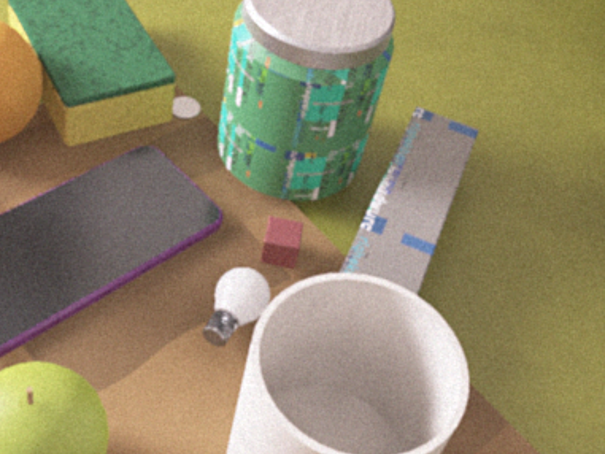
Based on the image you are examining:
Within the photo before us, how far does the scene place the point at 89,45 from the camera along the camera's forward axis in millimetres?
548

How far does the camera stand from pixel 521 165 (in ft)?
1.962

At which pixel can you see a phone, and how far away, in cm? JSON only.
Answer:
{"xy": [64, 250], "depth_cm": 48.1}

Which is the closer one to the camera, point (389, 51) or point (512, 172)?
point (389, 51)

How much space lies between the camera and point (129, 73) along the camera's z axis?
53.7 cm

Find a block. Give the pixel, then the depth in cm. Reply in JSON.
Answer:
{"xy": [281, 242], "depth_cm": 49.5}

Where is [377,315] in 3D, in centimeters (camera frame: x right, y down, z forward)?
(3.3, 3.9, 40.8)

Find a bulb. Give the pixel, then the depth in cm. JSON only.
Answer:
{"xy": [235, 303], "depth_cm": 45.9}

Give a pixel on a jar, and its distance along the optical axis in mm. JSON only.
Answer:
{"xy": [304, 78], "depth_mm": 467}

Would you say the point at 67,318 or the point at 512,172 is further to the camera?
the point at 512,172

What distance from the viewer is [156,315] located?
18.68 inches

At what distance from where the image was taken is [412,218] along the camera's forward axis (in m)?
0.498

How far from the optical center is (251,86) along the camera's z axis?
19.13 inches

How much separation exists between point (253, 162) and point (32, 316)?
0.151m

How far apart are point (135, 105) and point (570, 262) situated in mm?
277

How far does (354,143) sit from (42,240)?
181 mm

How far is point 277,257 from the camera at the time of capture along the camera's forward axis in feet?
1.650

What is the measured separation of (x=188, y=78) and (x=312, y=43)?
0.166 meters

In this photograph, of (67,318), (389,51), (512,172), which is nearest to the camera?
(67,318)

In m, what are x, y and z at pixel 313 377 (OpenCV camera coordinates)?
(0.005, 0.074, 0.451)

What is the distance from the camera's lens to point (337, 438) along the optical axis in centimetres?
44.1
